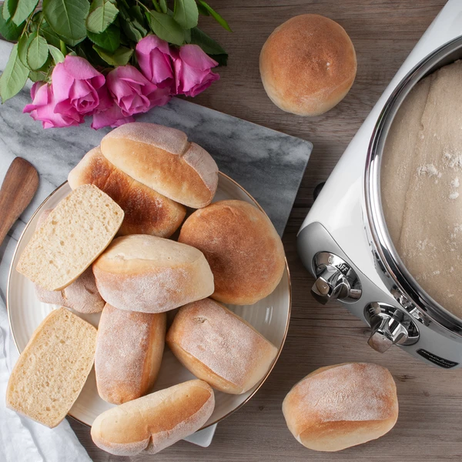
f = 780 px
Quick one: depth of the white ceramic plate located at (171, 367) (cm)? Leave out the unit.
75.2
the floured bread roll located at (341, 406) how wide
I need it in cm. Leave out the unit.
7.8
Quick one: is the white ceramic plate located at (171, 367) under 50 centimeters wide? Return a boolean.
True
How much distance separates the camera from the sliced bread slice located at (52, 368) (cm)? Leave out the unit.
73.9
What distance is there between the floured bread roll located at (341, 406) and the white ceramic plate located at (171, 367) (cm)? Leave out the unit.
16.6
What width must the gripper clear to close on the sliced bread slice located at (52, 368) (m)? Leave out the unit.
0.065
